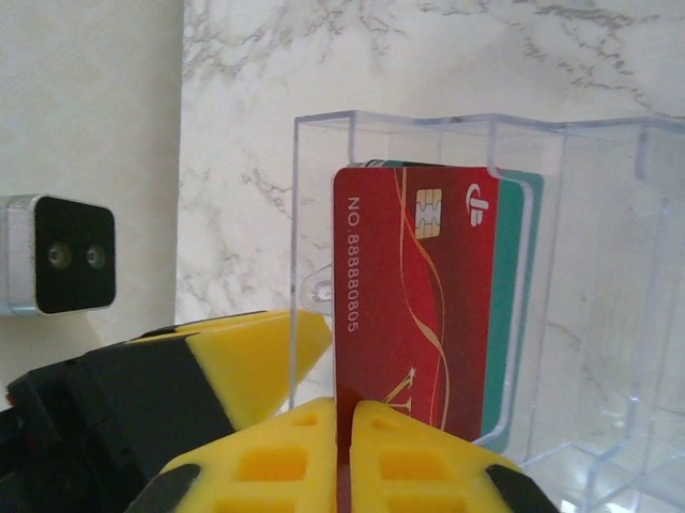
(1) Looking at this photo, what's the depth of the point at (213,251)? Reply in plain English.
Solution: Seen from the camera, the point at (213,251) lies at a depth of 39.7 cm.
(2) I'd like the distance from the camera to the stand at pixel (583,267). Reply in plain English.
Solution: In this image, the depth of the stand at pixel (583,267) is roughly 15.4 cm.
(3) Does the camera see the point at (605,311) from a shorter distance than the point at (407,24)? True or false?
Solution: true
(4) From this vantage point, how far off is the point at (307,325)? Reply in plain English.
Solution: Along the camera's viewing axis, the point at (307,325) is 14.3 cm out.
